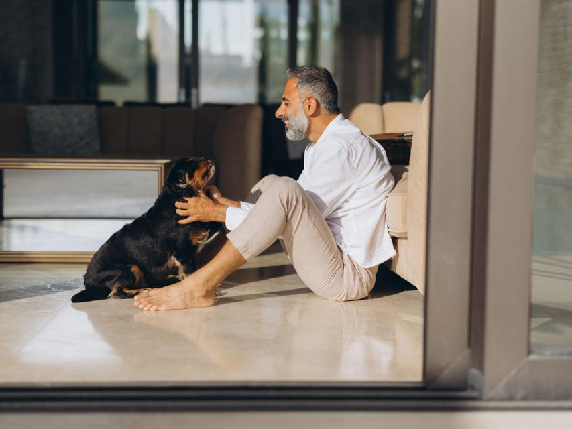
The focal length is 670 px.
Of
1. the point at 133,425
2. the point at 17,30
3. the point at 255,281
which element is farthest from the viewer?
the point at 17,30

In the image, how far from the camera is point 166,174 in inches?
148

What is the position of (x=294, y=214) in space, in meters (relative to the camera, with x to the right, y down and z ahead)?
(0.04, 0.00, 2.74)

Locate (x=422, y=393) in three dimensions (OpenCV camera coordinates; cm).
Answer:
(39, 51, 191)

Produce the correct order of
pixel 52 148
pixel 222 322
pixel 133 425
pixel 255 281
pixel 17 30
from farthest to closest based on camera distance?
pixel 17 30 > pixel 52 148 > pixel 255 281 > pixel 222 322 > pixel 133 425

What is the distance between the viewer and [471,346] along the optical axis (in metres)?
1.96

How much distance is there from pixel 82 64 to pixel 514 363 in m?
9.23

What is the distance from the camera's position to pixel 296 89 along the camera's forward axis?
2982mm

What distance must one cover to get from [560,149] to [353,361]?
0.91m

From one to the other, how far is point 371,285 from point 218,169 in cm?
194

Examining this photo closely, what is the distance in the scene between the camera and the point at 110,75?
33.4 ft

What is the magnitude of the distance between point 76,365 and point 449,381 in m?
1.13

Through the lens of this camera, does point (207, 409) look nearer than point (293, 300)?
Yes

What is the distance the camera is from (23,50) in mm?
9483

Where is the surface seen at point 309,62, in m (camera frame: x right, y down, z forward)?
(0.36, -2.37, 10.49)

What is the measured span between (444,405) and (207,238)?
5.02ft

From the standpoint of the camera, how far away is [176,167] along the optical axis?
2961 millimetres

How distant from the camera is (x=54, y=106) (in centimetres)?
511

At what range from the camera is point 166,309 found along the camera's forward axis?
9.25 ft

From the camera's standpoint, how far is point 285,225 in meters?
2.75

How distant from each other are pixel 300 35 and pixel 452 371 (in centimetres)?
898

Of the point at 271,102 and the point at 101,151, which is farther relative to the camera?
the point at 271,102

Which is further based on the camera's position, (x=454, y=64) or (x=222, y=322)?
(x=222, y=322)
